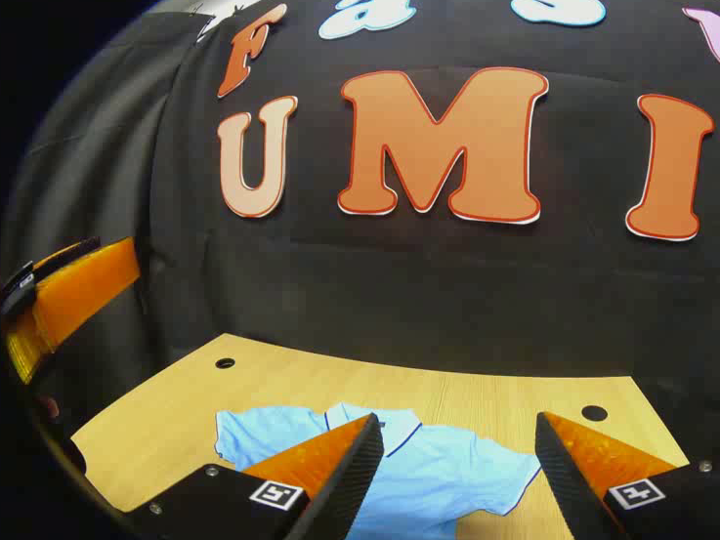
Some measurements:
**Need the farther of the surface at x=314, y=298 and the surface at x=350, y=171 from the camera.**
the surface at x=314, y=298

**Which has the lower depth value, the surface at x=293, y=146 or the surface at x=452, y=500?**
the surface at x=452, y=500

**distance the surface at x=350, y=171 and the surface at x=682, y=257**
roughly 63.9 centimeters

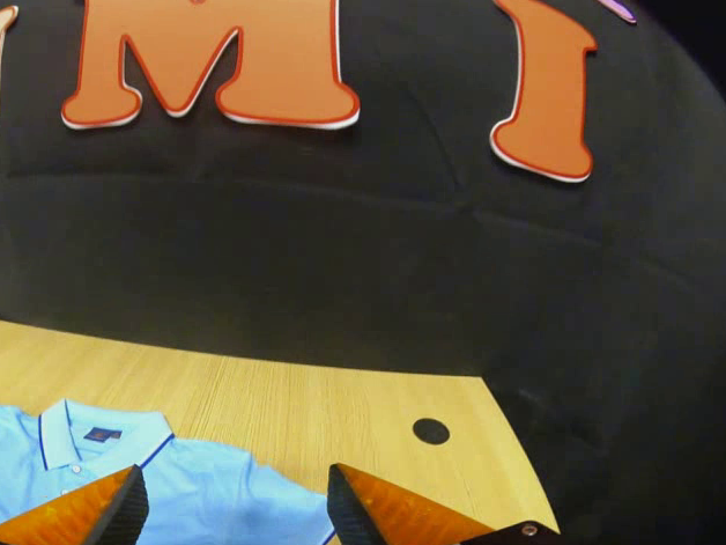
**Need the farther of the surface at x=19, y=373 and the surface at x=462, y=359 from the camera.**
the surface at x=462, y=359

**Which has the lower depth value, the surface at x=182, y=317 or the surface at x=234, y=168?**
the surface at x=234, y=168

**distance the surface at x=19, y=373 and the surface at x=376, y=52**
roughly 65.9 centimeters

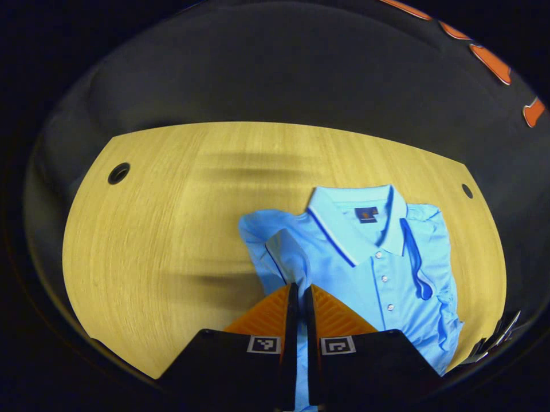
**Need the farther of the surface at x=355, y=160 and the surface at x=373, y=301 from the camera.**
the surface at x=355, y=160

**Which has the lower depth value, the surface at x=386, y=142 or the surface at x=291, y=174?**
the surface at x=291, y=174

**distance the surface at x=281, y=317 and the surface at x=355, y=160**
roughly 31.5 centimeters

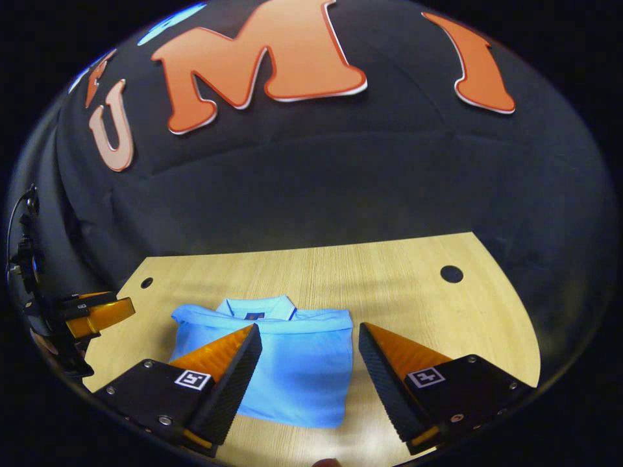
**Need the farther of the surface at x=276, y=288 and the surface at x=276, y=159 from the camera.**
the surface at x=276, y=288

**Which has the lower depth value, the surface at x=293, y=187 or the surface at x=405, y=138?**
the surface at x=405, y=138

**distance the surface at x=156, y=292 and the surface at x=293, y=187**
roughly 49.7 centimeters

